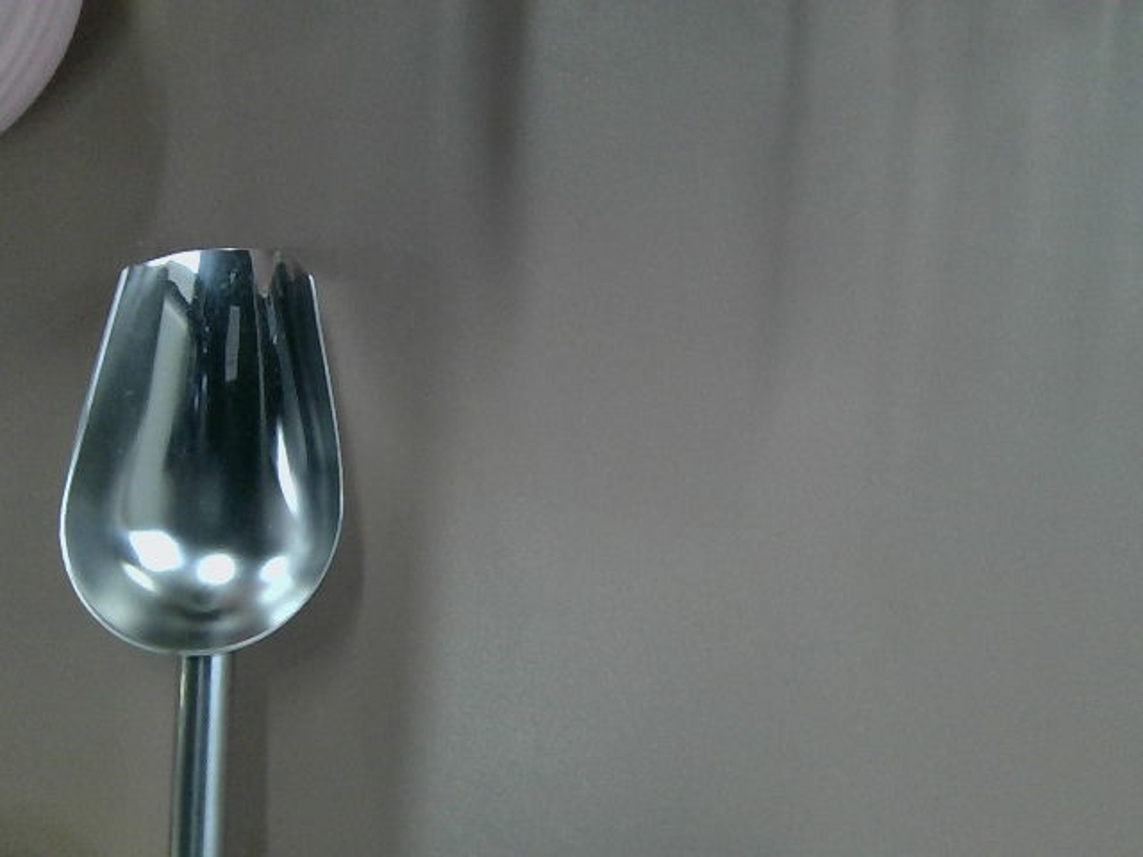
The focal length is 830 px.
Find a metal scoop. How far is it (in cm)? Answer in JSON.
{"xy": [200, 518], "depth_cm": 29.7}
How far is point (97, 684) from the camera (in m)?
0.332
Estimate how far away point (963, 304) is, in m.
0.330
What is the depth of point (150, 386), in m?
0.298
